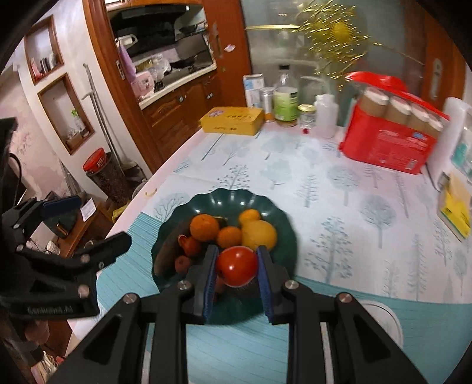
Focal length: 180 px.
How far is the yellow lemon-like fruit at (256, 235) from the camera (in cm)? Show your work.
True span ≈ 5.1 cm
Opposite edges: (242, 235), (277, 235)
Apparent span = 277 - 242 = 35 px
Depth = focal length × true span / apparent span = 180 × 5.1 / 35 = 26.2 cm
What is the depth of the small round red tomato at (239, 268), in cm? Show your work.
True span ≈ 2.6 cm
Opposite edges: (224, 249), (250, 281)
Apparent span = √((250 - 224)² + (281 - 249)²) = 41 px
Depth = focal length × true span / apparent span = 180 × 2.6 / 41 = 11.4 cm
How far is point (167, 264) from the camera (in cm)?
25.8
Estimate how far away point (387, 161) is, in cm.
33.5
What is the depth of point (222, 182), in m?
0.39
